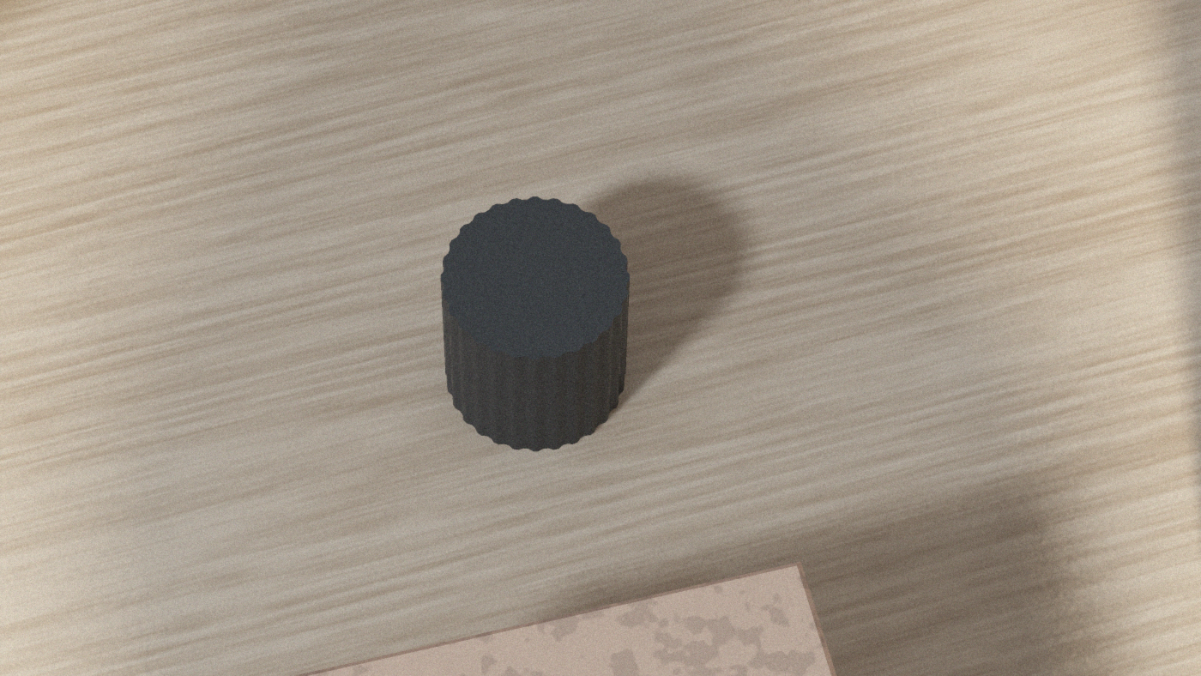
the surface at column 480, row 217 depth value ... 0.491m
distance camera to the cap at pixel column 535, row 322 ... 0.483m
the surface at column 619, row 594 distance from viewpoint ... 0.493m
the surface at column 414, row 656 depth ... 0.425m
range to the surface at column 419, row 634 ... 0.489m
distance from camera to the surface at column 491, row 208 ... 0.492m
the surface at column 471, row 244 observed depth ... 0.489m
